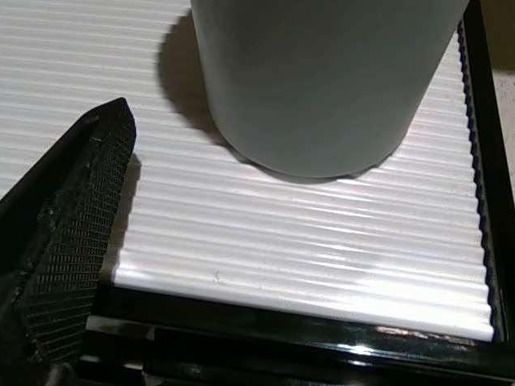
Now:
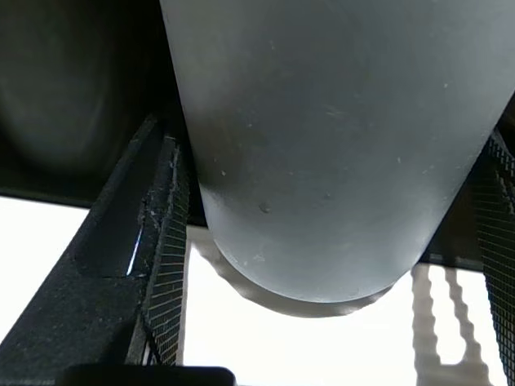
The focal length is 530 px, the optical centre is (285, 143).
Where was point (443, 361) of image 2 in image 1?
hidden
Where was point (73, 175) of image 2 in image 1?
out of view
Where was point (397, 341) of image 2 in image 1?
hidden
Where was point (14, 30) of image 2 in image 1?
out of view
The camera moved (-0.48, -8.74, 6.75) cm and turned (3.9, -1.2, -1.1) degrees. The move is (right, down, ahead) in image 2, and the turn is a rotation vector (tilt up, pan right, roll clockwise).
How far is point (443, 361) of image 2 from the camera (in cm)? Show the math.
Match in image 1: hidden, so can't triangulate
Depth by eye ≈ 12.5 cm
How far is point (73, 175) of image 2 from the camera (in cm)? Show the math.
Match in image 1: out of view, so can't triangulate
Depth by eye ≈ 16.0 cm
